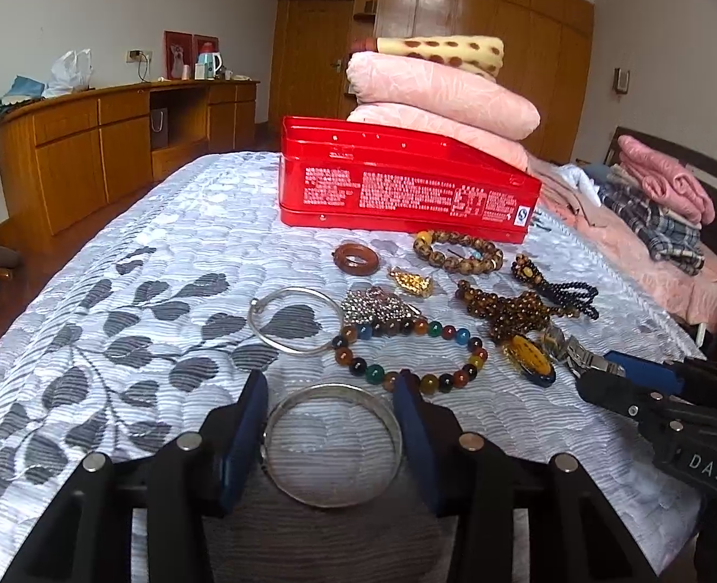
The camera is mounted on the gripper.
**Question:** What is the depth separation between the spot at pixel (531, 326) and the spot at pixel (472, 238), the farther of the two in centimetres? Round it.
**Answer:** 9 centimetres

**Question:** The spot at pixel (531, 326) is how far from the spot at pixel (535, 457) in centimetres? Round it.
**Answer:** 9 centimetres

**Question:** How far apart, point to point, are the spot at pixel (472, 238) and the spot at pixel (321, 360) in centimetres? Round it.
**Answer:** 19 centimetres

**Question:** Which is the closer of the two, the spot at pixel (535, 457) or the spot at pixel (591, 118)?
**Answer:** the spot at pixel (535, 457)

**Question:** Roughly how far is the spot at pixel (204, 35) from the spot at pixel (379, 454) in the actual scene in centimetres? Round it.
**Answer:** 326 centimetres

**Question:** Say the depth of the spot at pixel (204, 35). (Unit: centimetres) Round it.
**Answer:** 203 centimetres

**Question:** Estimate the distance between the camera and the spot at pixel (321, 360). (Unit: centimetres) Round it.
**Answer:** 14 centimetres

